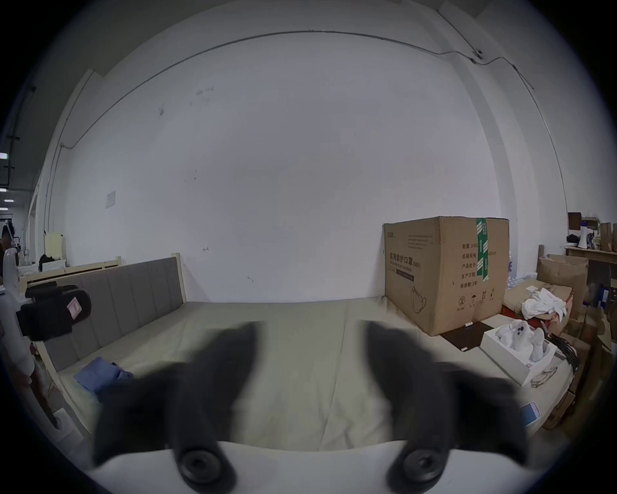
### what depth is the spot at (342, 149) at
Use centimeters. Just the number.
114.4

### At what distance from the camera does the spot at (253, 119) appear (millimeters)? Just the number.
1139

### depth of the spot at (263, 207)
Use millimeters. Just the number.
1183

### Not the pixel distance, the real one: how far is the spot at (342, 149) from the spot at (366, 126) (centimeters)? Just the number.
28.7

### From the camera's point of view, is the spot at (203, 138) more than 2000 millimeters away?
No

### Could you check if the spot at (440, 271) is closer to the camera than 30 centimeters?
No

